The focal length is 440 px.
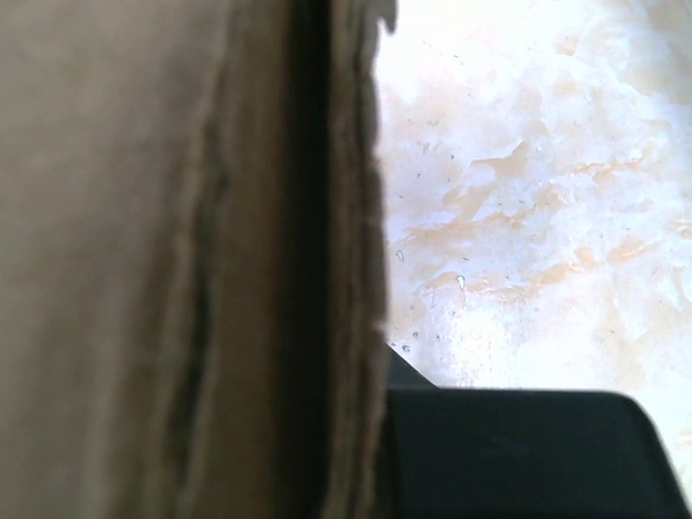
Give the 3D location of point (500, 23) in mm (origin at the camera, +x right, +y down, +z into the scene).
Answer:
(76, -116, 213)

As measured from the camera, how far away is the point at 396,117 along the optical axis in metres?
0.210

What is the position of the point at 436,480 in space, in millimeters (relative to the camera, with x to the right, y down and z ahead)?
(6, 15, 30)

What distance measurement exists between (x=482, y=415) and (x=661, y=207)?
21.5 cm

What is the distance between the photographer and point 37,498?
29 mm

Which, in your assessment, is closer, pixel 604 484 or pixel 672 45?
pixel 604 484

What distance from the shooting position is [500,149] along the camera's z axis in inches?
8.08

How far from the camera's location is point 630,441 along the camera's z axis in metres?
0.031

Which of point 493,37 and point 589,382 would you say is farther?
point 493,37

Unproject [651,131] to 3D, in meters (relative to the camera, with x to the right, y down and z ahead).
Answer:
(0.143, -0.060, 0.202)

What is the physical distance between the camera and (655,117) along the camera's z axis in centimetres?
20.2

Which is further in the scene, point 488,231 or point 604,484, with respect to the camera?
point 488,231

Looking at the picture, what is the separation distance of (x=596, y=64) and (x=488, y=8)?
0.193ft

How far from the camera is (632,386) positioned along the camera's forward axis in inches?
7.40

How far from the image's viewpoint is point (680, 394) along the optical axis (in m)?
0.186

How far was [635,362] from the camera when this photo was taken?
0.189 meters

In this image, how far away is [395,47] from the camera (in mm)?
215

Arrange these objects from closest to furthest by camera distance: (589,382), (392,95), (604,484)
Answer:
(604,484)
(589,382)
(392,95)

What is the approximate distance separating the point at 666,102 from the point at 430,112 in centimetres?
11.1

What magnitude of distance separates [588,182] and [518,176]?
0.106 feet

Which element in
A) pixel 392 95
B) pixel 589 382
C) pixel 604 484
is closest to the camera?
pixel 604 484

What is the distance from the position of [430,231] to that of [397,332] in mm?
48

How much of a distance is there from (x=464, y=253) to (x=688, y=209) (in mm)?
103
